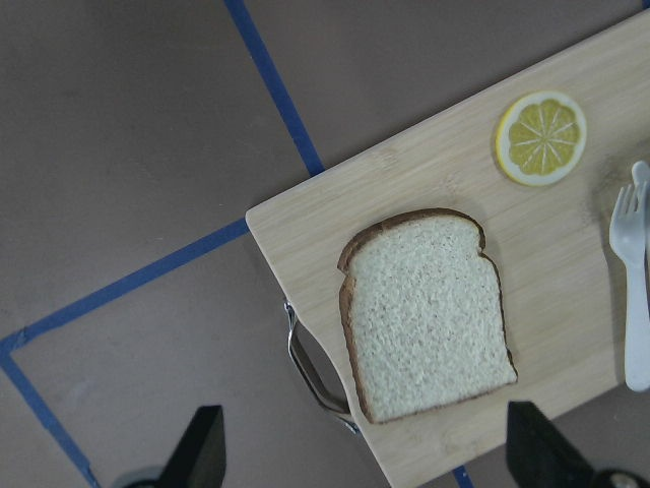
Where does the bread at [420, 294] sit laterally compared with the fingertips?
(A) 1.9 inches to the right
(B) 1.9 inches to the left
A
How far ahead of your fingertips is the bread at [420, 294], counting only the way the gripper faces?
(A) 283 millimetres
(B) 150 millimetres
B
